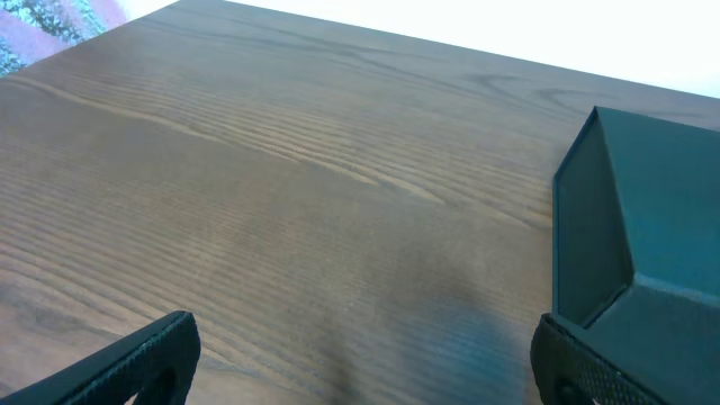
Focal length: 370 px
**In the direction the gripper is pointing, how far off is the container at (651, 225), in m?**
0.097 metres

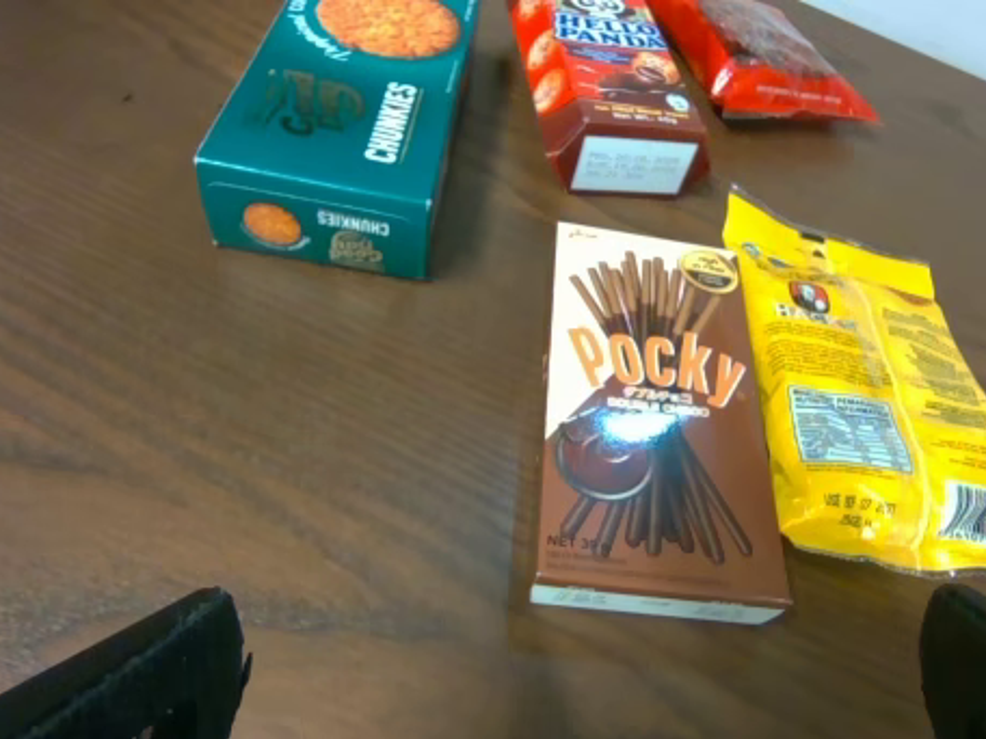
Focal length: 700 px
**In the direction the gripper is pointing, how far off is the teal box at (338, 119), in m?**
0.199 metres

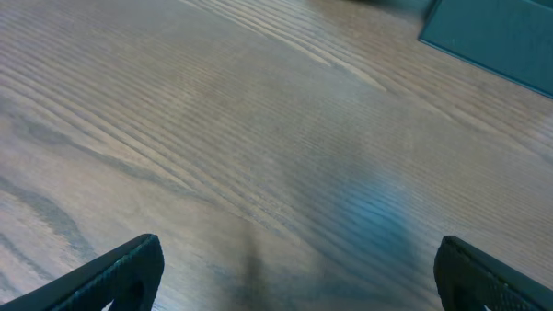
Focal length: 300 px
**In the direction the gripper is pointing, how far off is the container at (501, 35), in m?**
0.258 metres

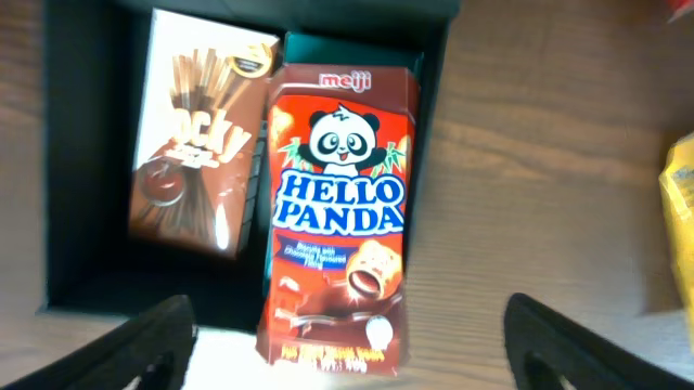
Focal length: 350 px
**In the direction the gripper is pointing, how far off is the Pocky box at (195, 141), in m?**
0.140 metres

